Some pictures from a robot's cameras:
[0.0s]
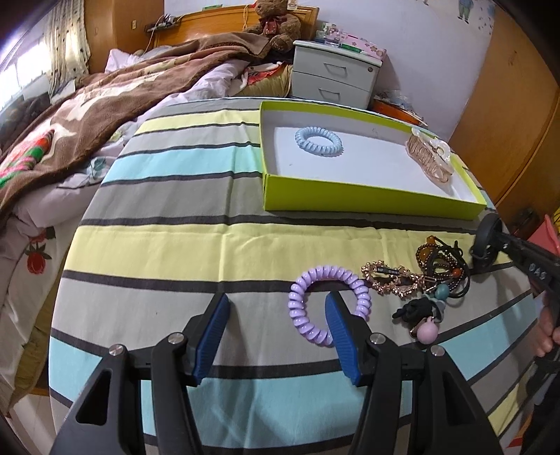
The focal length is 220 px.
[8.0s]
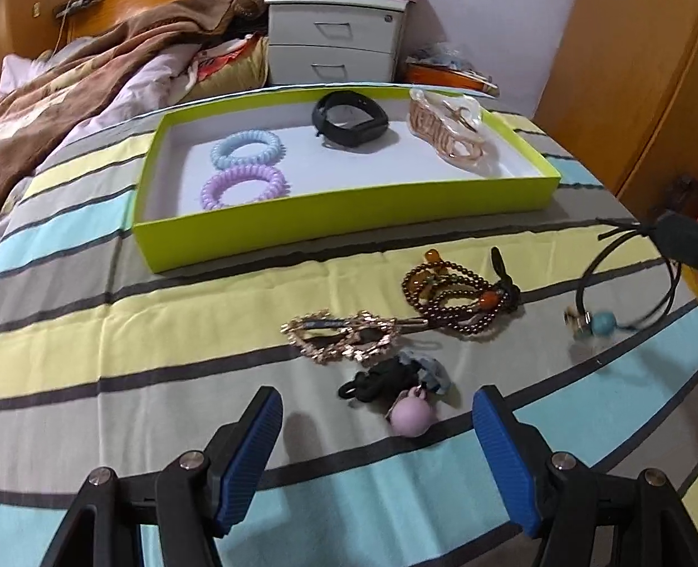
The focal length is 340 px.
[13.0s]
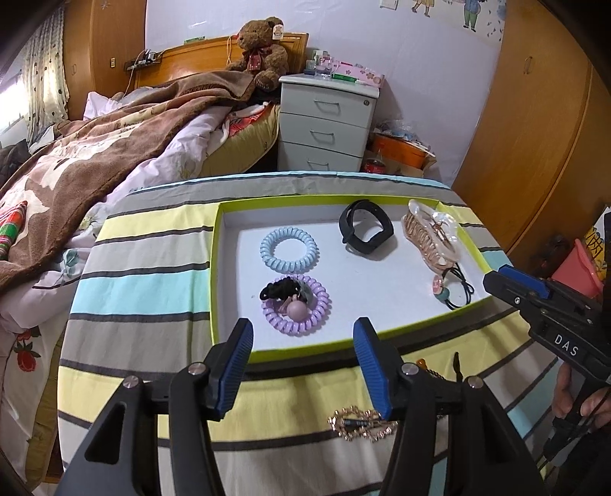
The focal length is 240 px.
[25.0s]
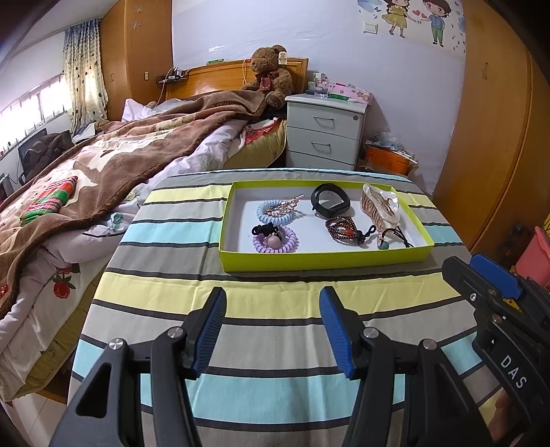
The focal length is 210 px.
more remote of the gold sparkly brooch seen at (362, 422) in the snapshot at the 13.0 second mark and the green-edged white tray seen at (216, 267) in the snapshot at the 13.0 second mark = The green-edged white tray
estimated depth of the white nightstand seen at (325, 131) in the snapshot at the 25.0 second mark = 93.5cm
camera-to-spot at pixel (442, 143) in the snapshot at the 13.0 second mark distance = 108.9cm
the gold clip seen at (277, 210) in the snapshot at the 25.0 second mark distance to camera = 30.6cm
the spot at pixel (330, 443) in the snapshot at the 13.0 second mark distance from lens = 12.4cm
